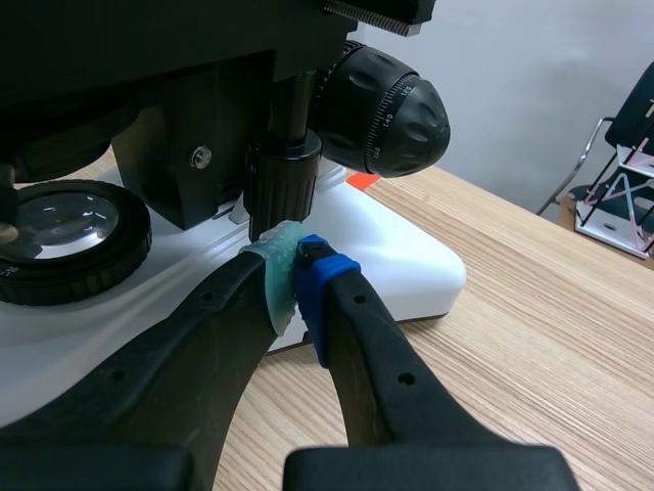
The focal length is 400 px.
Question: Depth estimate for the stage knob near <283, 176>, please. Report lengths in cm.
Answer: Estimated at 14.0 cm.

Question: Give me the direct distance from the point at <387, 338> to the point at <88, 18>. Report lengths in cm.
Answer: Approximately 7.8 cm.

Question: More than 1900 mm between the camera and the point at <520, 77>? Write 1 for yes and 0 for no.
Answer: 0

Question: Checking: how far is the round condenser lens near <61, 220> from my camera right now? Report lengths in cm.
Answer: 15.6 cm.

